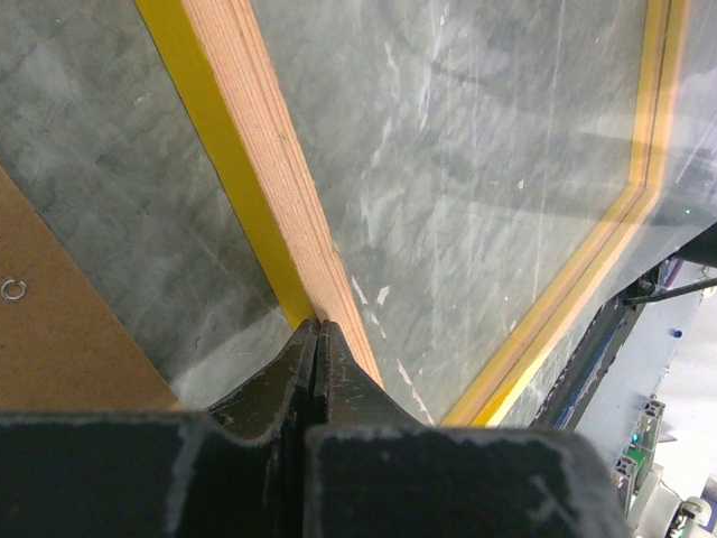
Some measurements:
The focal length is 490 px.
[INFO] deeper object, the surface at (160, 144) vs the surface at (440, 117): the surface at (440, 117)
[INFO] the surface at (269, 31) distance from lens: 12.8cm
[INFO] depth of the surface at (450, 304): 24.3cm
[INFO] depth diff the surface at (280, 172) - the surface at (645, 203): -28.8cm
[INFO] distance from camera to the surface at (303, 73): 14.0cm
